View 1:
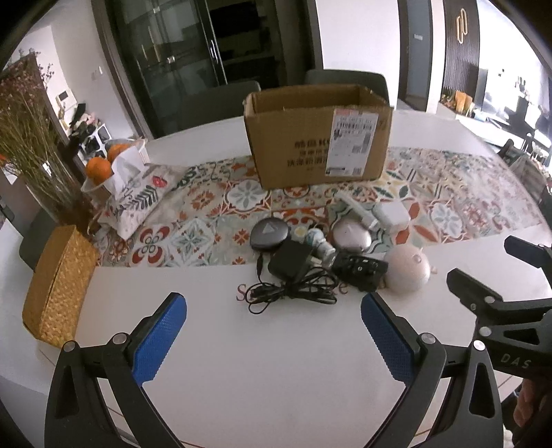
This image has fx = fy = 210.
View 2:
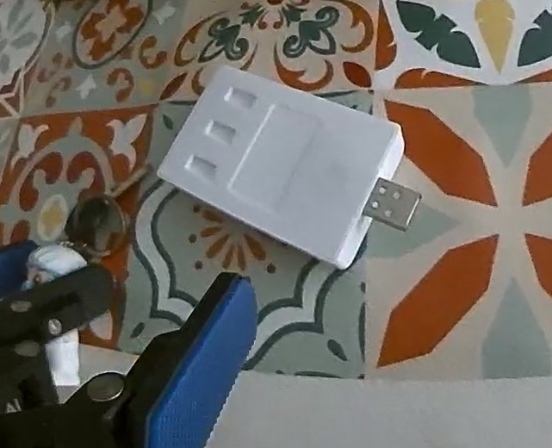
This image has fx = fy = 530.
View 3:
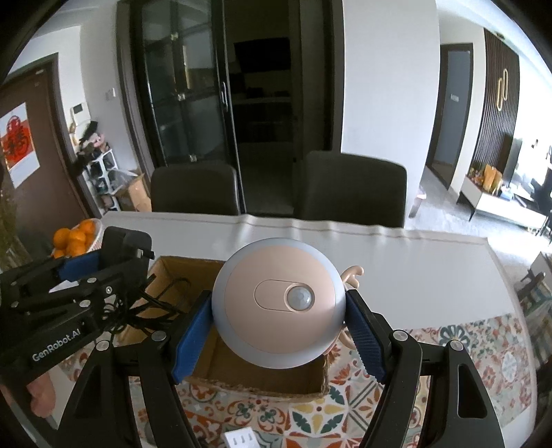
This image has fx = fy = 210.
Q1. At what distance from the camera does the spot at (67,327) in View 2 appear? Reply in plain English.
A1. In camera coordinates, the spot at (67,327) in View 2 has a depth of 16.7 centimeters.

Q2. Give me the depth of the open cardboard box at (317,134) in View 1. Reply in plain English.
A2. The estimated depth of the open cardboard box at (317,134) in View 1 from the camera is 30.0 centimeters.

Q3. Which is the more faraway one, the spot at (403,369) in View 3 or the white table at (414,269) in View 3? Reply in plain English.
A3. Of the two, the spot at (403,369) in View 3 and the white table at (414,269) in View 3, the farther is the white table at (414,269) in View 3.

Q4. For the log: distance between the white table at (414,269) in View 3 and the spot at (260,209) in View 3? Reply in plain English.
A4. A straight line from the white table at (414,269) in View 3 to the spot at (260,209) in View 3 would be 150.5 centimeters long.

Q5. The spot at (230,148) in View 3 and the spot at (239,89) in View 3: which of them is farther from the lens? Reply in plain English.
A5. Of the spot at (230,148) in View 3 and the spot at (239,89) in View 3, the more remote from the camera is the spot at (239,89) in View 3.

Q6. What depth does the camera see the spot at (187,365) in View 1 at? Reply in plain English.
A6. Looking through the camera, the spot at (187,365) in View 1 is about 22.4 centimeters away.

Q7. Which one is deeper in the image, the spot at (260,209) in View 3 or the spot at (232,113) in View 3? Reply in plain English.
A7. Of the spot at (232,113) in View 3 and the spot at (260,209) in View 3, the one farther from the camera is the spot at (260,209) in View 3.

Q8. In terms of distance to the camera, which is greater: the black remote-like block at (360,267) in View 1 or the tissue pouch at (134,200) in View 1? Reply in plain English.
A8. From the camera's viewpoint, the farther of the black remote-like block at (360,267) in View 1 and the tissue pouch at (134,200) in View 1 is the tissue pouch.

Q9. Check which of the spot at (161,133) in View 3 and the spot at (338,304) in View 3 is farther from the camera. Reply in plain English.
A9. Comparing the spot at (161,133) in View 3 with the spot at (338,304) in View 3, the object at greater depth is the spot at (161,133) in View 3.

